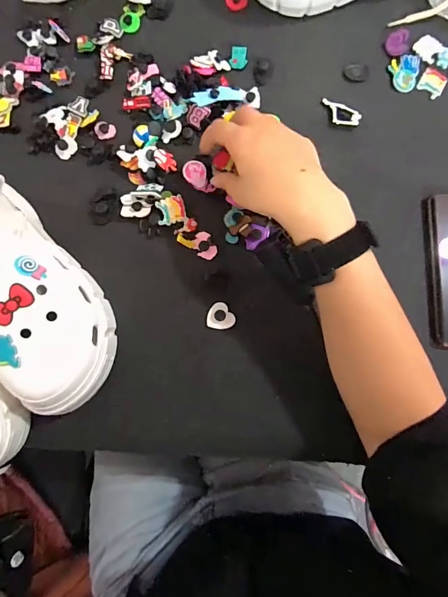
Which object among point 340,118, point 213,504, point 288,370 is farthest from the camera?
point 213,504

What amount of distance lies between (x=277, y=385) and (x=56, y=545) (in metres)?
0.555

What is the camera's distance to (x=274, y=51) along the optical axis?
426 mm

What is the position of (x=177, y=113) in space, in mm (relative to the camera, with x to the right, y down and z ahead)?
(-52, -209, 402)

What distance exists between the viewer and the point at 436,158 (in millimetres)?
403

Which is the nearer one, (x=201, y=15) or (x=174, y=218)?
(x=174, y=218)

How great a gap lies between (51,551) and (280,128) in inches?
29.45

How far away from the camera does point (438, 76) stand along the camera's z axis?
1.393 feet

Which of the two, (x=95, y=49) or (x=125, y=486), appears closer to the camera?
(x=95, y=49)

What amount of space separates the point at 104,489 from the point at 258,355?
13.57 inches

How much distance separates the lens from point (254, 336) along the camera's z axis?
0.374 meters

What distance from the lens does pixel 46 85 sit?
0.414 meters

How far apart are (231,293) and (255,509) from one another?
0.290 metres

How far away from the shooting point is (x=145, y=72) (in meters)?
0.419

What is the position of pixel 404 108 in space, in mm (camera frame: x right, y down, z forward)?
(204, -215, 415)

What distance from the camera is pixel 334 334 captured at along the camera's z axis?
31.7 centimetres

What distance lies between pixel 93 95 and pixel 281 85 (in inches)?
8.65

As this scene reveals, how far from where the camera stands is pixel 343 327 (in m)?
0.309

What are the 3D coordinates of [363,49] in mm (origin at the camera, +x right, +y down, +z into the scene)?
(164, -294, 428)

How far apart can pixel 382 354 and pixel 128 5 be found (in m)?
0.492

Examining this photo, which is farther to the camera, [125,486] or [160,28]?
[125,486]

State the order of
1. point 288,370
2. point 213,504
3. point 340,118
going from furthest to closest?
point 213,504 → point 340,118 → point 288,370

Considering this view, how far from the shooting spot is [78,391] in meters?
0.304
